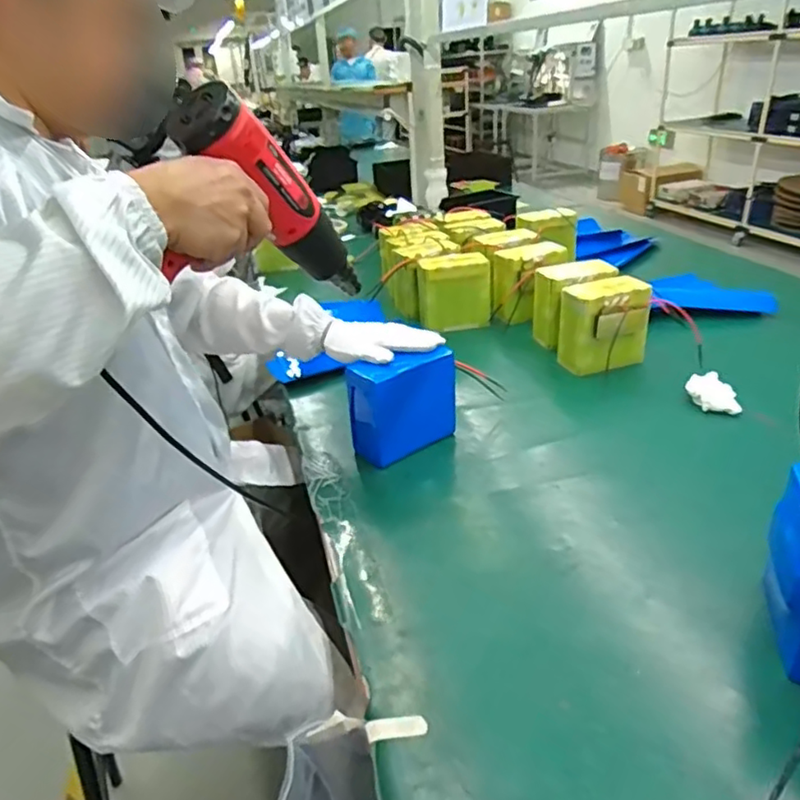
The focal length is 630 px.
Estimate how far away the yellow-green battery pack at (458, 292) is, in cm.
133.3
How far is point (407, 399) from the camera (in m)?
0.891
